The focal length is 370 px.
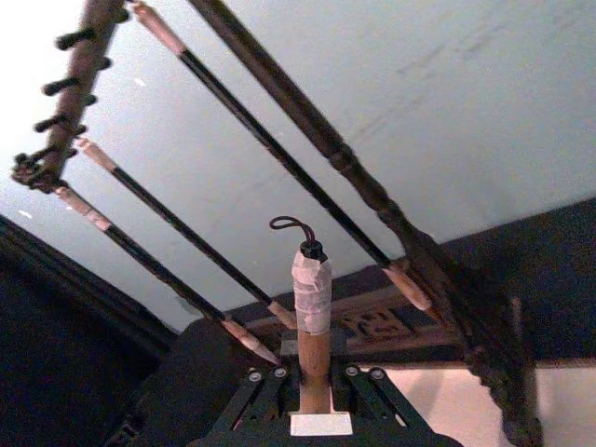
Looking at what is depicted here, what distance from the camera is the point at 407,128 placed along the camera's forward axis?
13.29 inches

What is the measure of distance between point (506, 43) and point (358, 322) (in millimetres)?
232

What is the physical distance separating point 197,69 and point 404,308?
201 millimetres

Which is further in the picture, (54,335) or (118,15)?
(54,335)

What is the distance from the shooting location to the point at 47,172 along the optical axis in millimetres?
306

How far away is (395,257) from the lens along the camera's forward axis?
46.4cm

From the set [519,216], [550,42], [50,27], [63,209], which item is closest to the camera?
[550,42]

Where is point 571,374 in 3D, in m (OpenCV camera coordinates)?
(0.173, 0.095, 0.229)

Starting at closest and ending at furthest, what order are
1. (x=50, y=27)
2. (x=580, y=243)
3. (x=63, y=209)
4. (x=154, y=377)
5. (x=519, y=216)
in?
(x=580, y=243)
(x=519, y=216)
(x=50, y=27)
(x=63, y=209)
(x=154, y=377)

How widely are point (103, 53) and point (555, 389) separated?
0.34m

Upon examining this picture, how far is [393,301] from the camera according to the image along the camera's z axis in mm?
244

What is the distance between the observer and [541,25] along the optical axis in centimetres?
24.7

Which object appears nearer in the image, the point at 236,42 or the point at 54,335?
the point at 236,42

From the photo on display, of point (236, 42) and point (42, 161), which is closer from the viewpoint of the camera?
point (236, 42)

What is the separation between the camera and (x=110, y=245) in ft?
2.57

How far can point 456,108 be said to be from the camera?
1.009ft

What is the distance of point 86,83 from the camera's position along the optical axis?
221 millimetres

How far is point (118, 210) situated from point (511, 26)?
0.63m

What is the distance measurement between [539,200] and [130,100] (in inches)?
18.21

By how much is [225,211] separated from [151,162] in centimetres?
12.6

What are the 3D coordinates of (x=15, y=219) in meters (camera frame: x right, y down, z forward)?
(-0.677, -0.011, 0.877)

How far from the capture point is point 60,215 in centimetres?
77.2

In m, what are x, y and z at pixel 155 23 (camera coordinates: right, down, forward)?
(-0.062, -0.088, 0.160)
